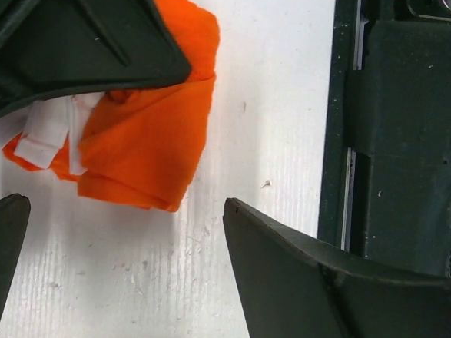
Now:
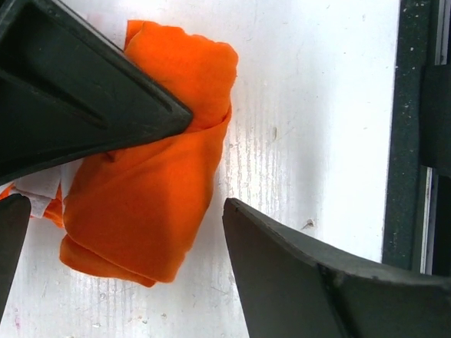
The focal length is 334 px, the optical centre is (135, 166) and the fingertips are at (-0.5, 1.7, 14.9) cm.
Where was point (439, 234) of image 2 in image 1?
[355, 202]
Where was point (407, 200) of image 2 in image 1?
[335, 174]
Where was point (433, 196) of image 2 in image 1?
[351, 171]
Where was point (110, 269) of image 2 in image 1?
[130, 195]
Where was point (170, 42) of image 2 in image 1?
[176, 2]
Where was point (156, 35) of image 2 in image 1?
out of view
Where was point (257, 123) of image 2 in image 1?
[230, 97]
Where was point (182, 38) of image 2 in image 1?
[185, 1]
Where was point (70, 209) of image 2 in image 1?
[88, 145]
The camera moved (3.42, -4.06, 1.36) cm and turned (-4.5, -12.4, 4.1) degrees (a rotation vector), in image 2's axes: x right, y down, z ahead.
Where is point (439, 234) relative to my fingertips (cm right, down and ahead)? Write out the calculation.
Same point in image 1: (355, 202)
Lens distortion: small
Without the rotation = (355, 202) rotated by (4.5, 12.4, -4.1) degrees = (478, 158)
Shift in y = 158 - 234 = -76 px
Pixels from centre = 158 - 166 = -8 px
Depth = (focal length * move down - pixels from centre * move ahead) / shift = (334 * (-4.06) - (-8) * 1.36) / (-76) = (-1356.04 - (-10.88)) / (-76) = -1345.16 / (-76) = 17.7 cm
Right of the camera ≈ 16.4 cm
Down from the camera ≈ 3.7 cm
From the fingertips = (right, down, depth) - fingertips = (16.4, 3.7, 17.7) - (-0.5, 1.7, 14.9) = (16.9, 2.0, 2.8) cm
Between the fingers? no
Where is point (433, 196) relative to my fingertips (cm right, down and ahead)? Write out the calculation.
Same point in image 1: (351, 171)
Lens distortion: small
Without the rotation = (351, 171) rotated by (4.5, 12.4, -4.1) degrees = (472, 122)
Shift in y = 122 - 196 = -74 px
Pixels from centre = 122 - 166 = -44 px
Depth = (focal length * move down - pixels from centre * move ahead) / shift = (334 * (-4.06) - (-44) * 1.36) / (-74) = (-1356.04 - (-59.84)) / (-74) = -1296.2 / (-74) = 17.5 cm
Right of the camera ≈ 15.9 cm
Down from the camera ≈ 1.6 cm
From the fingertips = (right, down, depth) - fingertips = (15.9, 1.6, 17.5) - (-0.5, 1.7, 14.9) = (16.4, -0.1, 2.6) cm
Between the fingers? no
